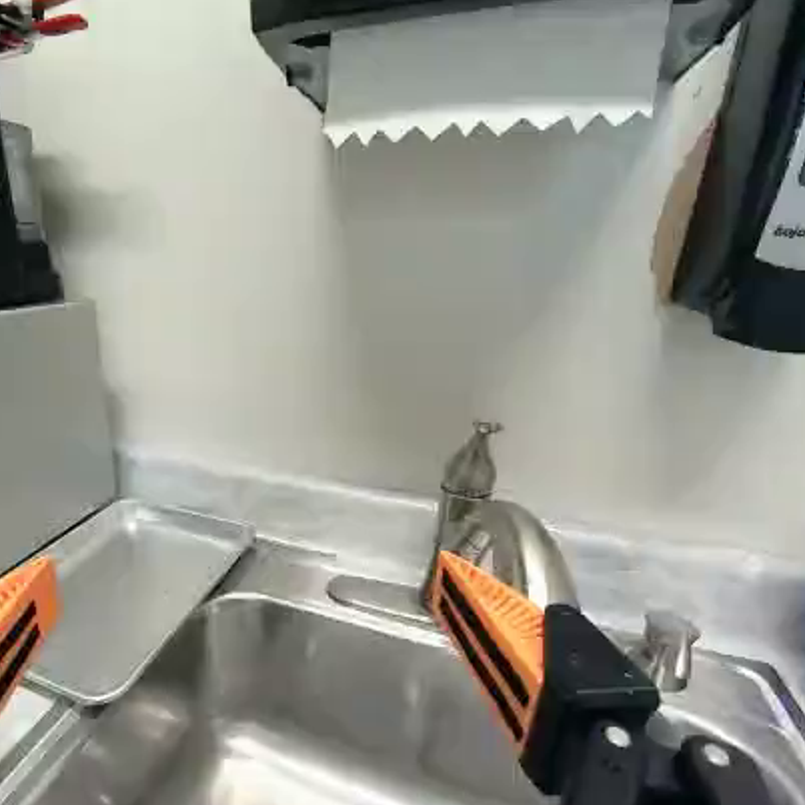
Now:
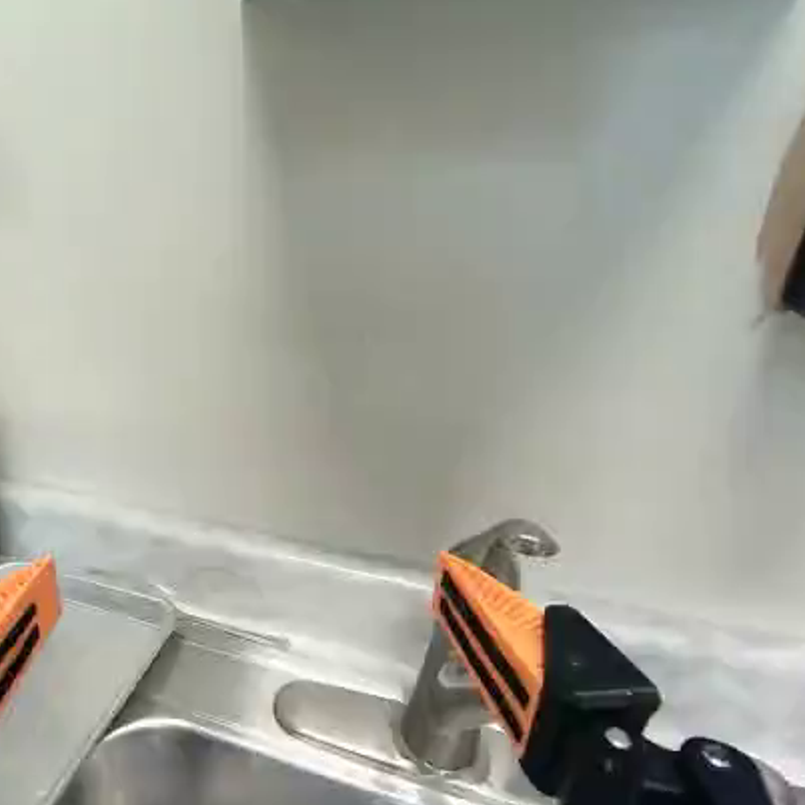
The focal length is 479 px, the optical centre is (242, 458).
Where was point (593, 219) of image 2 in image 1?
[543, 248]
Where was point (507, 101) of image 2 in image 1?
[486, 177]
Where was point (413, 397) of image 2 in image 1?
[429, 368]
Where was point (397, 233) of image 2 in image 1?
[418, 258]
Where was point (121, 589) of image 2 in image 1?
[210, 517]
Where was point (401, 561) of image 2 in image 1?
[415, 492]
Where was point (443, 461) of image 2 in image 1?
[451, 414]
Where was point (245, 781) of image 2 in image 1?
[308, 638]
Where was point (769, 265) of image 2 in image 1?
[660, 274]
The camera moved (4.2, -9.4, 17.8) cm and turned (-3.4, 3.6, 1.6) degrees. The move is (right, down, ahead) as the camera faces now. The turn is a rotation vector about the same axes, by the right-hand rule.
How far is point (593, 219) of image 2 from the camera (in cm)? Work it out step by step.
In image 1: (543, 248)
Lens distortion: small
Without the rotation = (543, 248) rotated by (3.4, -3.6, -1.6) degrees = (504, 214)
Disparity in x = 504 − 593 = -89 px
Pixels from centre = 504 − 242 = 262 px
Depth = (focal length × move right − pixels from centre × move ahead) ÷ disparity = (479 × 4.2 − 262 × 17.8) ÷ (-89) = (2011.8 − 4663.6) ÷ (-89) = -2651.8 ÷ (-89) = 29.8 cm
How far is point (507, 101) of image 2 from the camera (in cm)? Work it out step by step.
In image 1: (486, 177)
Lens distortion: small
Without the rotation = (486, 177) rotated by (3.4, -3.6, -1.6) degrees = (449, 140)
Disparity in x = 449 − 507 = -58 px
Pixels from centre = 449 − 242 = 207 px
Depth = (focal length × move right − pixels from centre × move ahead) ÷ disparity = (479 × 4.2 − 207 × 17.8) ÷ (-58) = (2011.8 − 3684.6) ÷ (-58) = -1672.8 ÷ (-58) = 28.8 cm
